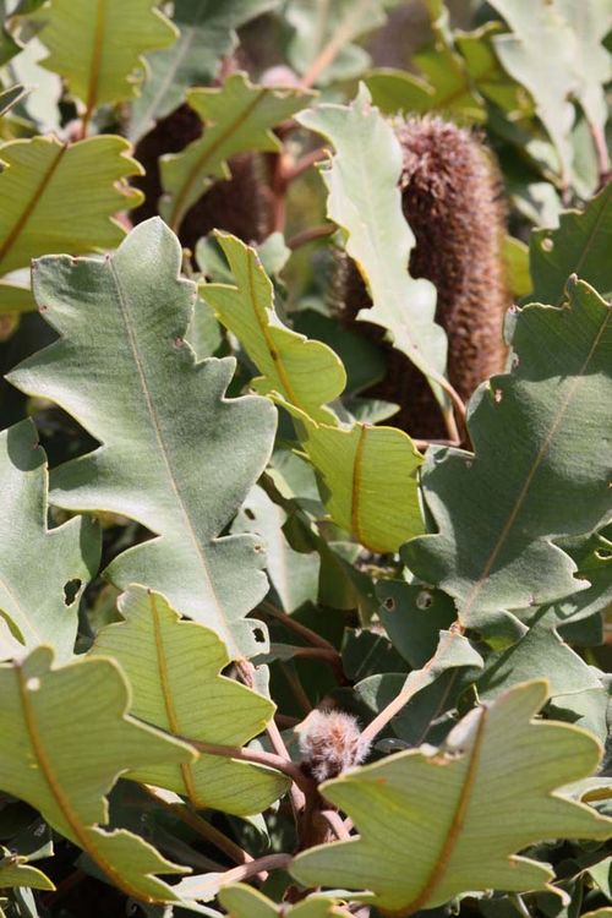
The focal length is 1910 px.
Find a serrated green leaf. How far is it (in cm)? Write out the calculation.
Location: (153, 427)
Edge pixels: (94, 258), (238, 655)
Span in the image = sqrt((238 - 94)**2 + (655 - 258)**2) = 422 px
Actual span ~ 11.0 cm
Distance from the camera = focal length * actual span / span in the image = 1910 * 11.0 / 422 = 49.8 cm
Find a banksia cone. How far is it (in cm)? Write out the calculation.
Location: (449, 263)
Edge pixels: (437, 437), (452, 124)
Span in the image = sqrt((452 - 437)**2 + (437 - 124)**2) = 313 px
Actual span ~ 10.5 cm
Distance from the camera = focal length * actual span / span in the image = 1910 * 10.5 / 313 = 64.1 cm
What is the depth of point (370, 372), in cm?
63.3
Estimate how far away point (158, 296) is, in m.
0.501
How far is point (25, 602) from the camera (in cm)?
47.7
